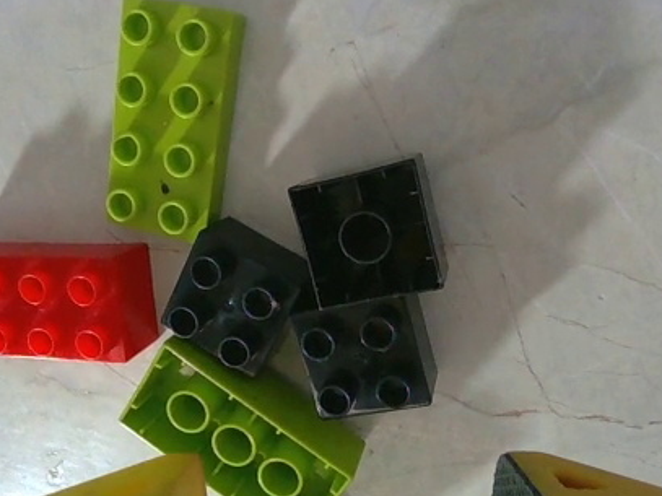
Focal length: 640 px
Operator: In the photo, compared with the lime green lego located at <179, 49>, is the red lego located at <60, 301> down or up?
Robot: Down
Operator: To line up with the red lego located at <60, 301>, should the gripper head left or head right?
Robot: Left
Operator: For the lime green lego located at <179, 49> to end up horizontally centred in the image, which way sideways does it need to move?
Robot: Right
